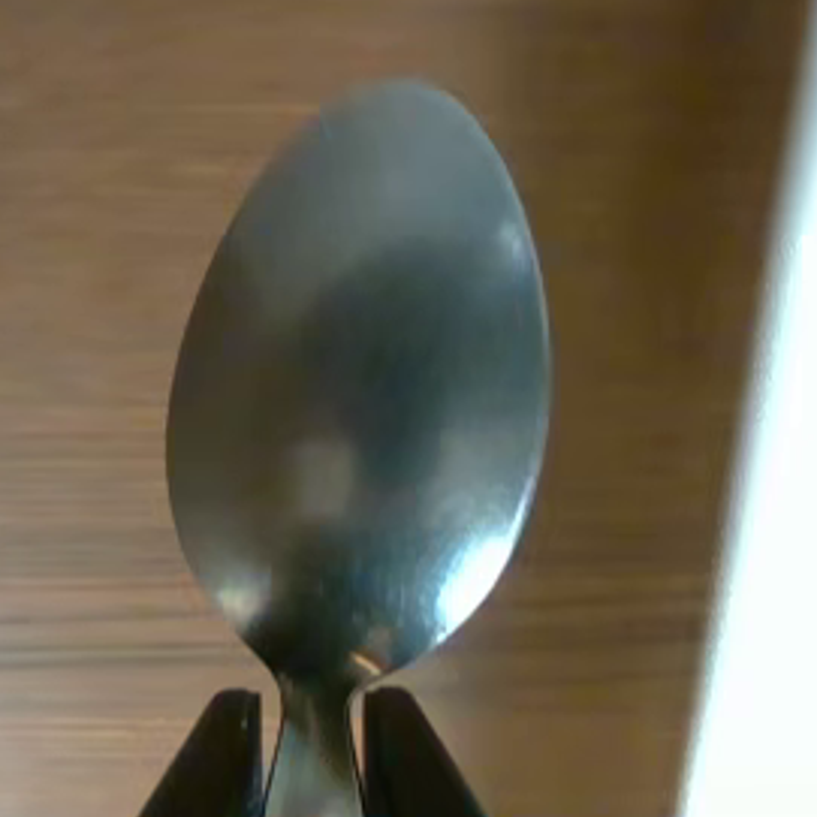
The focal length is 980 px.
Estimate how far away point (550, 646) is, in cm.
21.8
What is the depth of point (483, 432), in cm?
7.4
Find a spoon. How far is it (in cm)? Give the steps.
Location: (357, 423)
Edge pixels: (168, 464), (510, 549)
Size in pixels = √((510 − 168)² + (549 − 464)²) = 352 px
Actual size ≈ 2.8 cm
Distance = focal length × actual size ÷ size in pixels = 980 × 2.8 ÷ 352 = 7.8 cm
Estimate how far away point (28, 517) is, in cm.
20.1
